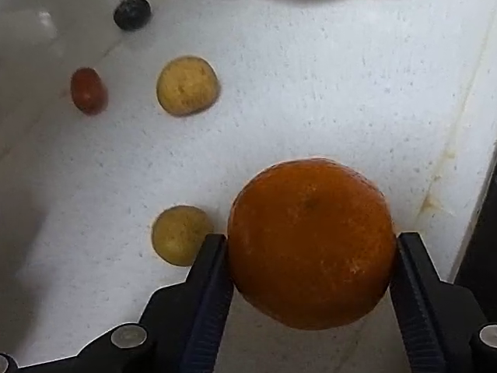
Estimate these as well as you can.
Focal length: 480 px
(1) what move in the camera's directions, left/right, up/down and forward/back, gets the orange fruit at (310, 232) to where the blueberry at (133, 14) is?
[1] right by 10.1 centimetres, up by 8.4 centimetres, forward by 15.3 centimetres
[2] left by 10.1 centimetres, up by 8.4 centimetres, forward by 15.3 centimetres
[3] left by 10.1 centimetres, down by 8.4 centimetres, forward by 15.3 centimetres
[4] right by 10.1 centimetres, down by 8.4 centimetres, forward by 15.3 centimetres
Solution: 2
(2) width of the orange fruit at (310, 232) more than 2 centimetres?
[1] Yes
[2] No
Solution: 1
